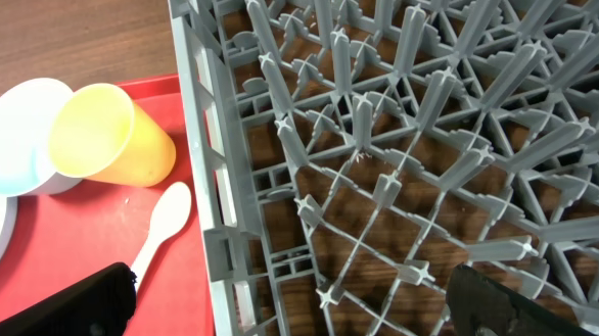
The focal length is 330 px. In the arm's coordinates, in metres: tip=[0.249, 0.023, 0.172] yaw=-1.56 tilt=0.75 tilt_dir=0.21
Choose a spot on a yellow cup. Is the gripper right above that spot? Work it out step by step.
Yellow cup: pixel (110, 140)
Where the gripper would land: (330, 269)
Offset right in the image ≈ -0.195 m
Offset up in the image ≈ 0.110 m
Image right, in the arm's axes = (cos(yaw), sin(yaw)) = (cos(-1.56), sin(-1.56)) = (0.011, -1.000)
Image up, in the arm's axes = (-sin(yaw), cos(yaw)) = (1.000, 0.011)
Move = offset right * image right + offset up * image up = -0.195 * (0.011, -1.000) + 0.110 * (1.000, 0.011) = (0.108, 0.196) m
Goal = tip + move = (0.249, 0.023) + (0.108, 0.196) = (0.357, 0.219) m
Length of the move = sqrt(0.108^2 + 0.196^2) = 0.224 m
Lined up (within 0.02 m)? 0.224 >= 0.02, so no
